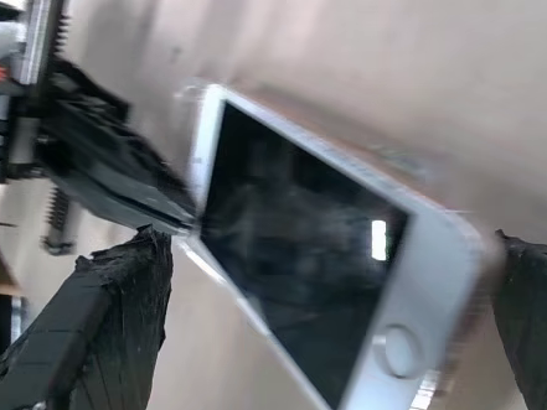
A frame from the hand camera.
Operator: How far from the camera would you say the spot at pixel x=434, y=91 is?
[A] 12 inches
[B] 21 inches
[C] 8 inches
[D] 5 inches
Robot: D
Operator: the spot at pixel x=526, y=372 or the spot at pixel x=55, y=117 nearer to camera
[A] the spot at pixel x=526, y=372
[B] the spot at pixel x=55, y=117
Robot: A
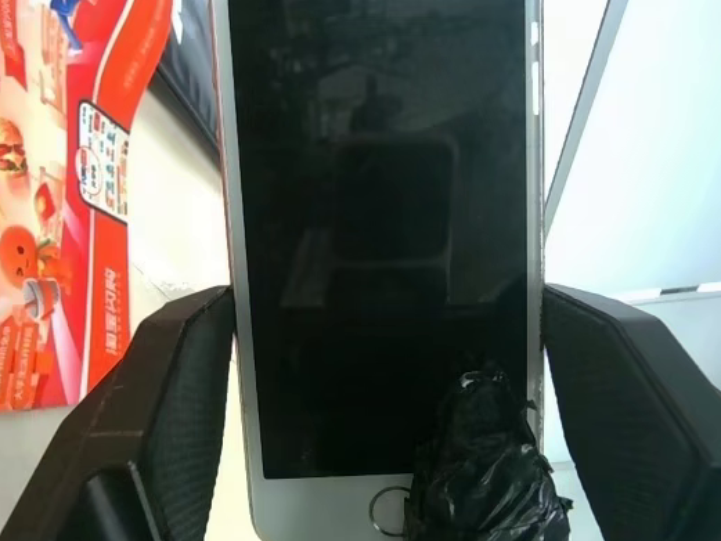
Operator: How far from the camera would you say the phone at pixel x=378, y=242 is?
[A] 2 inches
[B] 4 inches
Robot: B
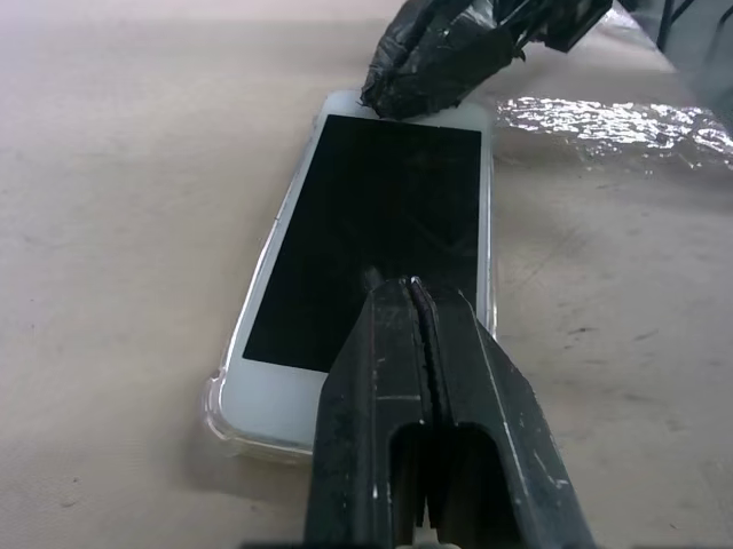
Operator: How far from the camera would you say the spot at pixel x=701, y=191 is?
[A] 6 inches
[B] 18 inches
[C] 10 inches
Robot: A
